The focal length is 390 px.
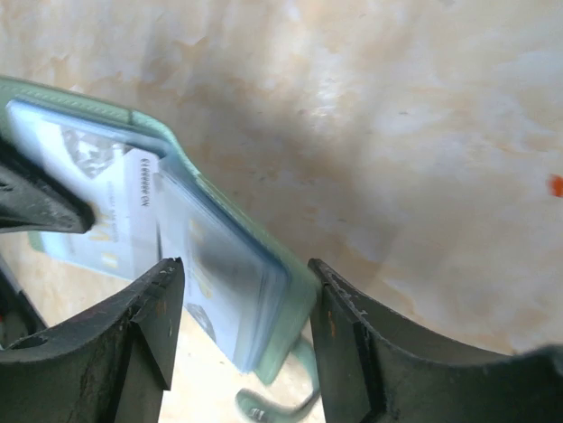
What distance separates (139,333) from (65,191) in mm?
106

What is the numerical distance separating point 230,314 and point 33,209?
102 mm

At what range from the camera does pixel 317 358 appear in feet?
0.427

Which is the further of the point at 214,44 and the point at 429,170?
the point at 214,44

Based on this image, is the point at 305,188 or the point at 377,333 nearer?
the point at 377,333

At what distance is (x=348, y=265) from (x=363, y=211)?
2.5cm

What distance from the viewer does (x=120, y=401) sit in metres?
0.077

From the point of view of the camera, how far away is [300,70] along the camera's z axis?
176 millimetres

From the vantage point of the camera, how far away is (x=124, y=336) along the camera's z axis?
81 millimetres

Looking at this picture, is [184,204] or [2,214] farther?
[2,214]

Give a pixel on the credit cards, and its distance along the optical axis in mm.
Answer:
(130,209), 170 mm

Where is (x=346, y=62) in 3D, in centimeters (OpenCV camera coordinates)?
(2.7, -6.2, 16.4)

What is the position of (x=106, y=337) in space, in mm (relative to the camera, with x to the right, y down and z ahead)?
(-34, 24, 73)

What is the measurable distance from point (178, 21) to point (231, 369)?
203 millimetres

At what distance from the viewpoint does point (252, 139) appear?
197 millimetres

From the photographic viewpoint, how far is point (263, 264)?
12.0 cm

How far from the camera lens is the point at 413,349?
7.0 cm

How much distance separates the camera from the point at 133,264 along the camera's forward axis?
19.3 cm
